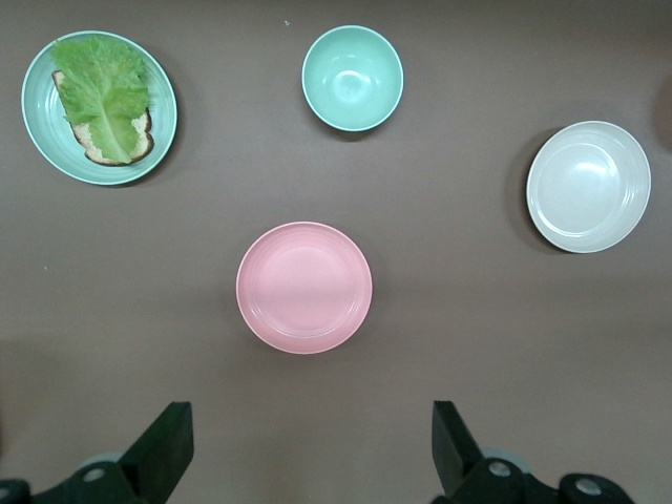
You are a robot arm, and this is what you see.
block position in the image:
not in the image
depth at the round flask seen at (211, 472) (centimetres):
not in view
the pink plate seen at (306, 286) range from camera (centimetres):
61.9
